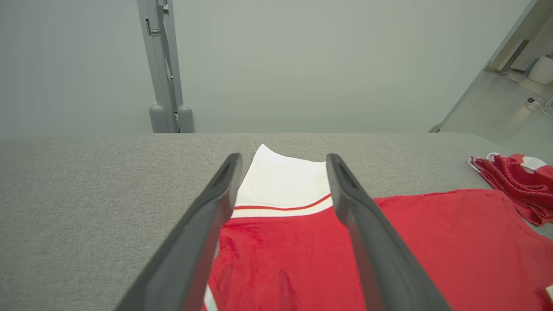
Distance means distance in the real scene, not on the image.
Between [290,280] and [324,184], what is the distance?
121 mm

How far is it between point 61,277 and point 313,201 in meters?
0.233

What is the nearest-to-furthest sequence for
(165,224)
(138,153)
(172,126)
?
(165,224)
(138,153)
(172,126)

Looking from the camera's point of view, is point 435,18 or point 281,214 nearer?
point 281,214

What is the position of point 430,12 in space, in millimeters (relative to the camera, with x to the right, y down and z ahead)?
(381, -334, 504)

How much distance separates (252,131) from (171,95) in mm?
241

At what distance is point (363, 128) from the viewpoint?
72.5cm

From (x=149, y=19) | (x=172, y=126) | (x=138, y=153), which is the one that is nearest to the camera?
(x=138, y=153)

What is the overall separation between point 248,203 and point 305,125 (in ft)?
1.604

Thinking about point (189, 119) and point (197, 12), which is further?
point (189, 119)

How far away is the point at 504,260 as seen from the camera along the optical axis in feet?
0.726

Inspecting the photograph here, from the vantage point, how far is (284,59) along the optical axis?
0.523 meters

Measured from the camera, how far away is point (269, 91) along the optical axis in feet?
1.875

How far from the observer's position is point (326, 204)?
0.774 feet

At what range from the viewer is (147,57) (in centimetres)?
44.0

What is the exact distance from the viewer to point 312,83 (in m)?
0.581

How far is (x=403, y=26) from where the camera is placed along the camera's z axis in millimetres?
519

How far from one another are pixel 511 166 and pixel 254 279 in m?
0.449

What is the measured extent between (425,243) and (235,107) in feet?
1.664

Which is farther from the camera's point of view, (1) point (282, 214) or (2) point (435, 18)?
(2) point (435, 18)

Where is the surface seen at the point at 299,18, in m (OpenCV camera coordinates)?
(0.050, -0.288, 0.467)

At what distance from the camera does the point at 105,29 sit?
385 millimetres

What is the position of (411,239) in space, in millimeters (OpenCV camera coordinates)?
(145, 100, 220)
